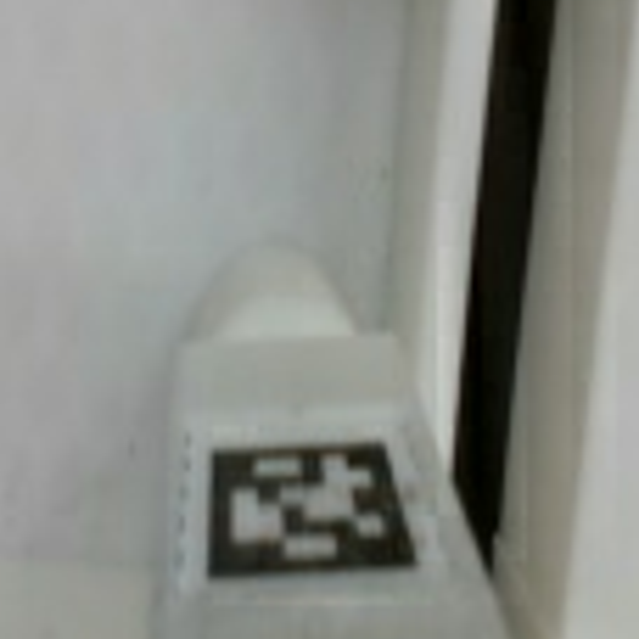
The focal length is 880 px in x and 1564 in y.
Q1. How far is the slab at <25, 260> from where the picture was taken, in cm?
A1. Approximately 14.7cm.

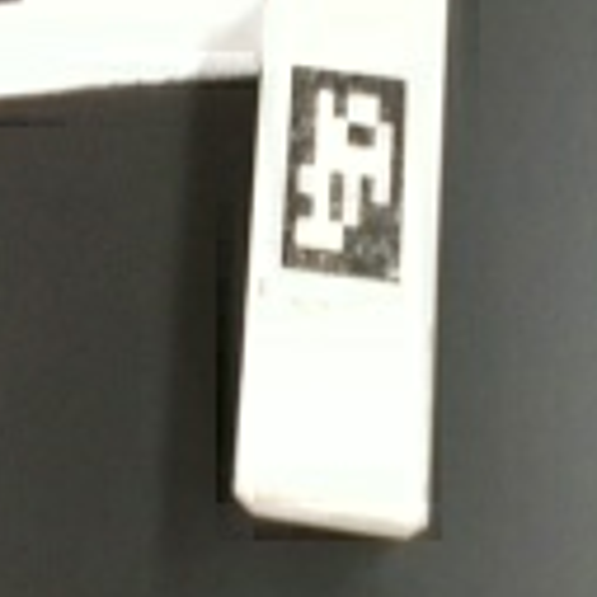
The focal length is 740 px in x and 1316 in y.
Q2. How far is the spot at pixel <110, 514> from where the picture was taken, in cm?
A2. Approximately 14.3cm.

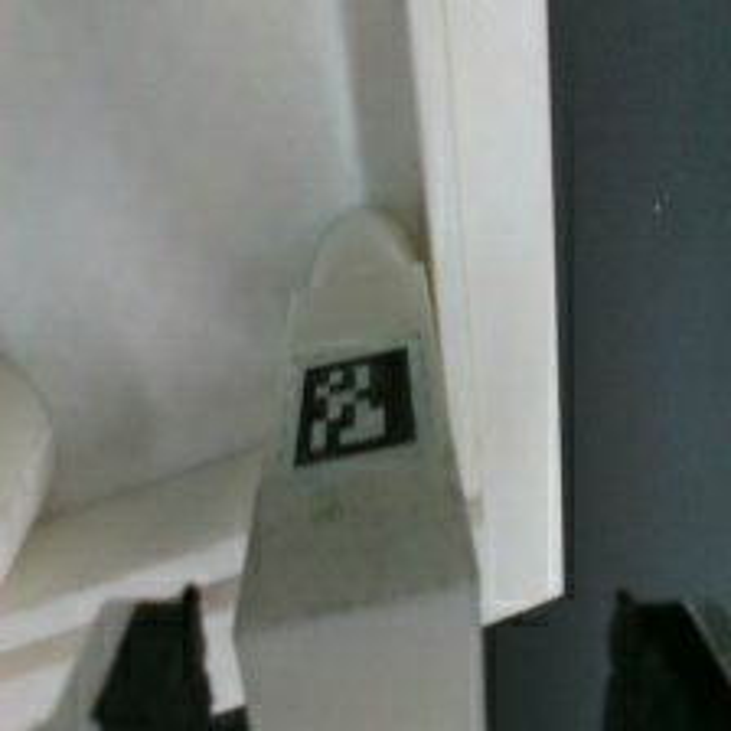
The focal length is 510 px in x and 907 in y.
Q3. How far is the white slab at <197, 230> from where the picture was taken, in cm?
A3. Approximately 14.5cm.

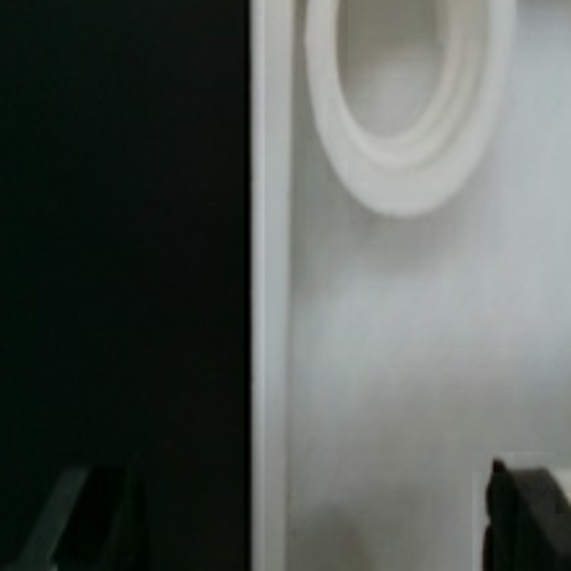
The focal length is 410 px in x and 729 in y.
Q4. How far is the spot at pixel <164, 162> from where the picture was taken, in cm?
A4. Approximately 10.0cm.

